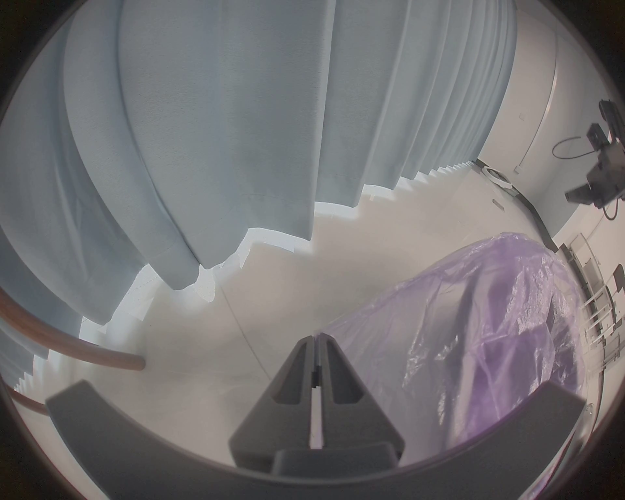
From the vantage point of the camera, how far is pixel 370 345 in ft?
0.769

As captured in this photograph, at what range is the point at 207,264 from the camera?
0.272 m

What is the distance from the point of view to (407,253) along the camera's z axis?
39.6 centimetres

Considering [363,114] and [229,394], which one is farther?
[363,114]

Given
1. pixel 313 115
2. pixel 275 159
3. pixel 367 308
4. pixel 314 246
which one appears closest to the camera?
pixel 313 115

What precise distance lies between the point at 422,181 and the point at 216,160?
0.859 metres

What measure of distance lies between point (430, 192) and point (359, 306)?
2.168 ft

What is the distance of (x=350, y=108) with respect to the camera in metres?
0.263

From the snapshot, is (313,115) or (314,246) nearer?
(313,115)

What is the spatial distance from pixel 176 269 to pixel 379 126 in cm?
45.5

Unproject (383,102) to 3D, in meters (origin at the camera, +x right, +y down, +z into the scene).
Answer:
(0.137, -0.283, 0.243)

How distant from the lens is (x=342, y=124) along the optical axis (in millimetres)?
290

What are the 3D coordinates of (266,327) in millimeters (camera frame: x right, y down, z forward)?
(-76, 131, 262)

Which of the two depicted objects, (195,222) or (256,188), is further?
(256,188)

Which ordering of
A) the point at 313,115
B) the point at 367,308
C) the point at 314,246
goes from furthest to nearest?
the point at 314,246 > the point at 367,308 > the point at 313,115

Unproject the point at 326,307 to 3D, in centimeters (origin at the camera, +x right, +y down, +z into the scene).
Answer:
(2.6, 10.4, 29.7)

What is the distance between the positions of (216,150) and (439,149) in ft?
2.902

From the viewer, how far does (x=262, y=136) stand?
8.41 inches

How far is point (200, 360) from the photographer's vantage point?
21.0 centimetres

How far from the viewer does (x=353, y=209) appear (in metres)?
0.483

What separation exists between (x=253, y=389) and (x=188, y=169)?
0.313m

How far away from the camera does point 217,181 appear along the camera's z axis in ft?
0.695

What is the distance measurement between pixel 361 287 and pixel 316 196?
0.851ft
